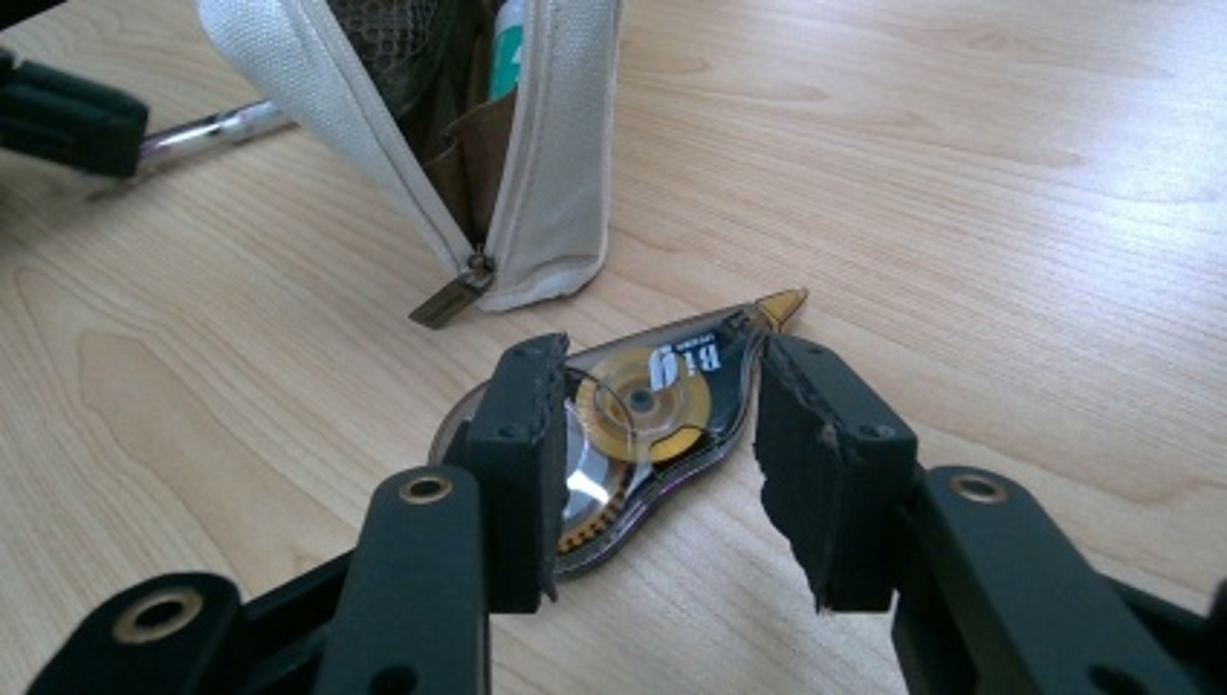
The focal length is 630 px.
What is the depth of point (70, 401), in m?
0.189
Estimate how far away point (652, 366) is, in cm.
14.9
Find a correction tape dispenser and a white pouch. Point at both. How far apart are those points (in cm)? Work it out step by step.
Correction tape dispenser: at (658, 383), depth ≈ 14.6 cm
White pouch: at (525, 259), depth ≈ 16.7 cm
Gap in the image plane ≈ 4.6 cm
Depth gap = 16.7 − 14.6 = 2.1 cm
Total distance = √(gap in the image plane² + depth gap²) = √(4.6² + 2.1²) = 5.1 cm
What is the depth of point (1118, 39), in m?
0.227
